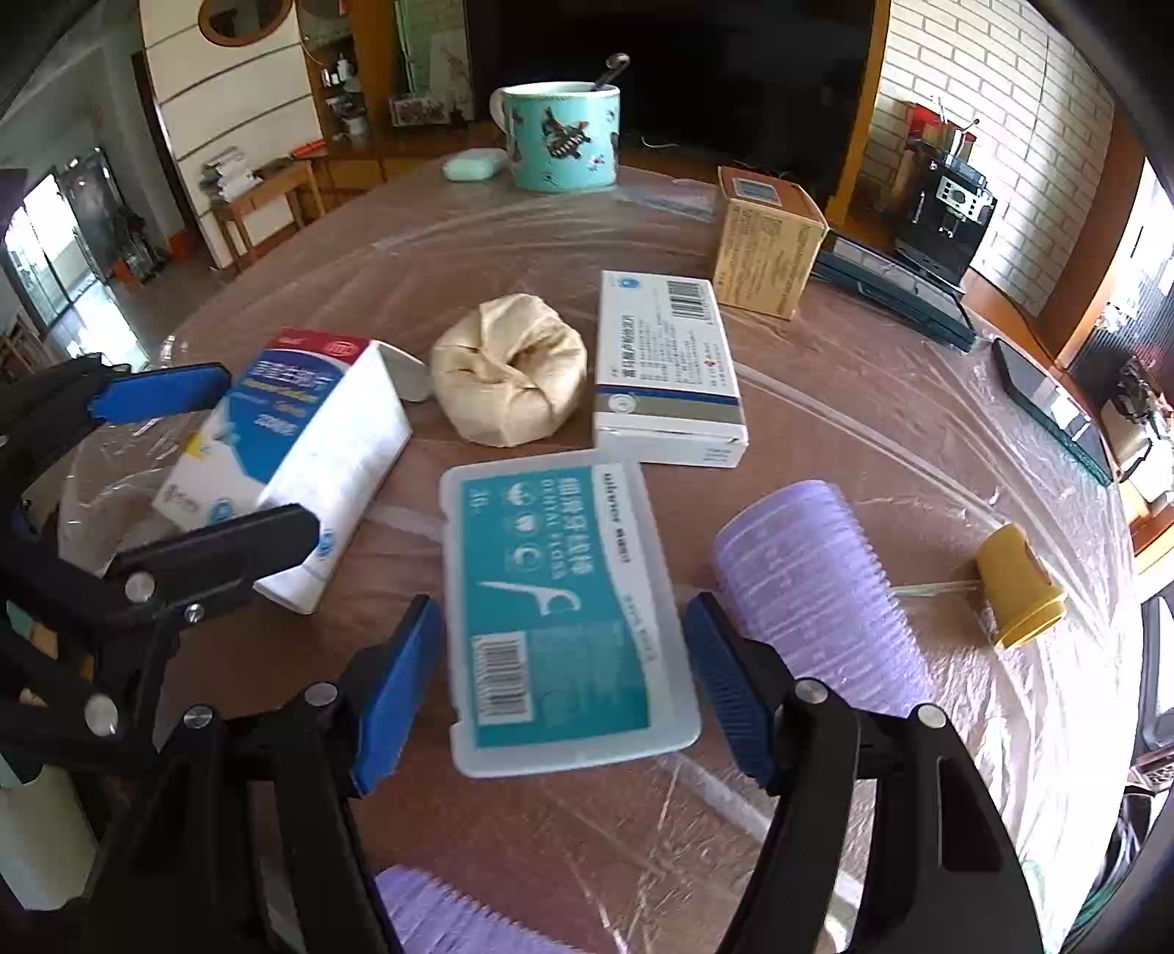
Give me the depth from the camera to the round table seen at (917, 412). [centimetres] ~16.4 cm.
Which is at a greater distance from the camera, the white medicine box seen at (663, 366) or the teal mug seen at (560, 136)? The teal mug.
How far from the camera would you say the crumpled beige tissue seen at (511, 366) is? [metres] ~0.147 m.
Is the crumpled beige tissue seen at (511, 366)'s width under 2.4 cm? No.
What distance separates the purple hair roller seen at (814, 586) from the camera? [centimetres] ~9.6 cm.
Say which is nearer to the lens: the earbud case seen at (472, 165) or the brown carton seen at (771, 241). The brown carton.
